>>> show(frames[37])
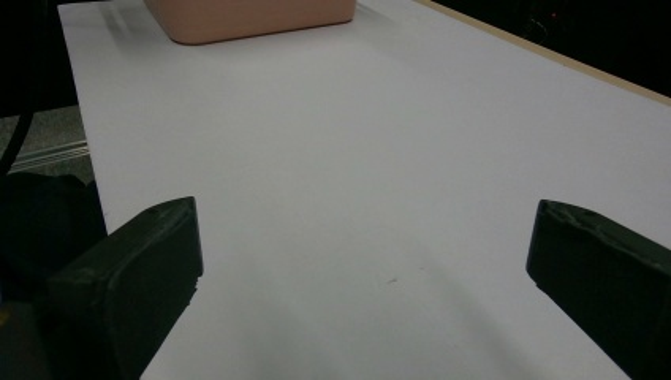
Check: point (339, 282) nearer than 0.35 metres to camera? yes
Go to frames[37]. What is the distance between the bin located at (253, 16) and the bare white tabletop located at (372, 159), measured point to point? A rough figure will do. Roughly 0.25 metres in a straight line.
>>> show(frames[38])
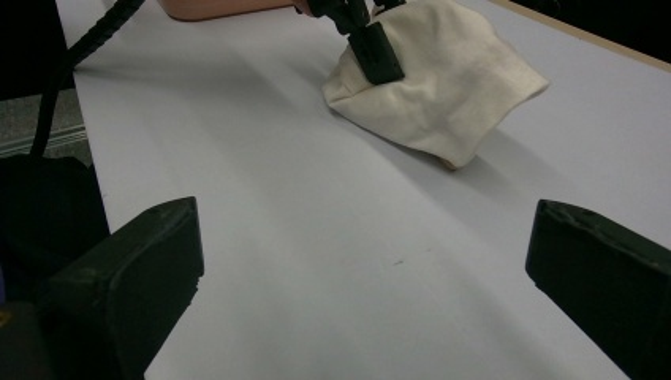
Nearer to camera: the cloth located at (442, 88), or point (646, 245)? The nearer one is point (646, 245).
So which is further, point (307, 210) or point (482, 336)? I'd go with point (307, 210).
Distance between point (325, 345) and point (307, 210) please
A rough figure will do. Somewhere around 0.08 metres.
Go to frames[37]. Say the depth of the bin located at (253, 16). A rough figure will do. Close to 0.39 metres.
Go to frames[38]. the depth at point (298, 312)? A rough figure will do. Roughly 0.16 metres from the viewpoint.
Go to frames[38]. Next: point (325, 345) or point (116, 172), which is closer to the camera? Looks like point (325, 345).
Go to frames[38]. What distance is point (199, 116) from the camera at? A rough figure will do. Estimated at 0.26 metres.
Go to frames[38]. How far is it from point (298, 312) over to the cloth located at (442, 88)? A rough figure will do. That's roughly 0.15 metres.
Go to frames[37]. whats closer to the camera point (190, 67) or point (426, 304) Going with point (426, 304).
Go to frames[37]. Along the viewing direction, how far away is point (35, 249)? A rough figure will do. About 0.26 metres from the camera.
